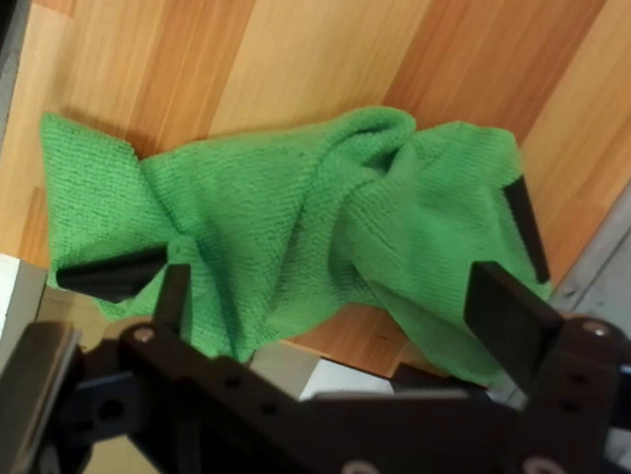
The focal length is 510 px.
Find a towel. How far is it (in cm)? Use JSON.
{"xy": [321, 215], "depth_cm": 18.8}
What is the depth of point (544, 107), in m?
0.19
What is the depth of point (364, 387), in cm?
24.8
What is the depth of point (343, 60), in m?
0.19
